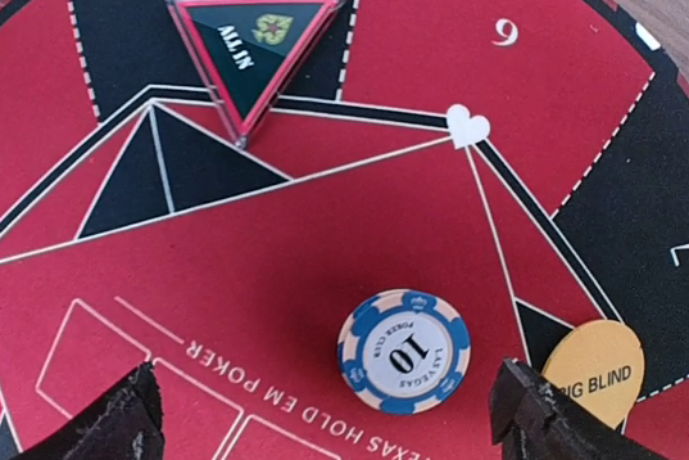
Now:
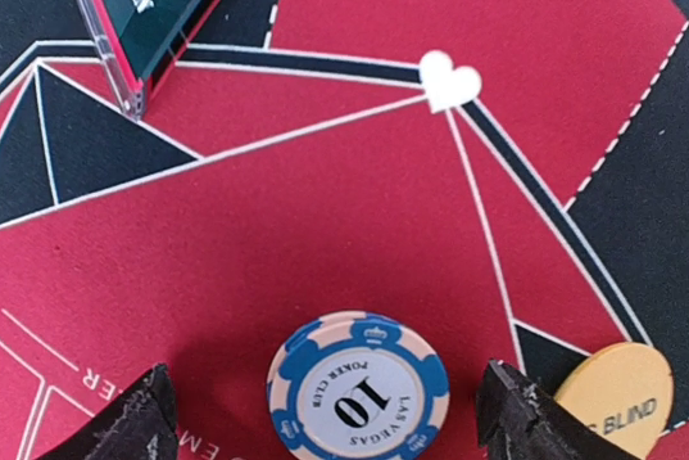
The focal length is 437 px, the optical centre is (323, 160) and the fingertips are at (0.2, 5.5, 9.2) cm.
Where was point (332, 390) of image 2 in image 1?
[388, 344]
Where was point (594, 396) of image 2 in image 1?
[580, 360]
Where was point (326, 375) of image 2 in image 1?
[384, 333]
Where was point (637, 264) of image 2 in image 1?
[609, 259]
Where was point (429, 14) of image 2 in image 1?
[453, 76]
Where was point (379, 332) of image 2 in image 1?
[421, 300]
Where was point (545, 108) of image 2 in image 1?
[537, 144]
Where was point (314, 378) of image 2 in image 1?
[376, 335]
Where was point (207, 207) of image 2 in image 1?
[295, 215]
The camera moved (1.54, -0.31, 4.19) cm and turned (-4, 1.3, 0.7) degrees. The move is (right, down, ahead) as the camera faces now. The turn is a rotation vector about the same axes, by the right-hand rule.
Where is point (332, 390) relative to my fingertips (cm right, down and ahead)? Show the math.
Match in image 1: (388, 344)
Lens distortion: large, but it has little effect on this depth
Corrected for the turn = (388, 344) rotated by (4, -1.3, -0.7) degrees = (378, 308)
Shift in y = 308 - 390 = -82 px
Pixels from centre = 308 - 160 = 148 px
Depth = (focal length * move down - pixels from centre * move ahead) / shift = (437 * (-0.31) - 148 * 4.19) / (-82) = (-135.47 - 620.12) / (-82) = -755.59 / (-82) = 9.2 cm
Right of the camera ~ 0.2 cm
Down from the camera ~ 5.3 cm
Offset = (right, down, depth) - fingertips = (0.2, 5.3, 9.2) - (0.2, 5.5, 9.2) = (0.0, -0.2, 0.0) cm
Is that point where the fingertips would close? yes
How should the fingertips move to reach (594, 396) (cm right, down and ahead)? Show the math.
Match in image 1: (580, 360)
Lens distortion: too large to triangulate
Depth by eye ~ 9.1 cm
Right of the camera ~ 7.4 cm
Down from the camera ~ 6.4 cm
Offset = (right, down, depth) - fingertips = (7.4, 6.4, 9.1) - (0.2, 5.5, 9.2) = (7.2, 0.9, -0.1) cm
Is that point where the fingertips would close? no
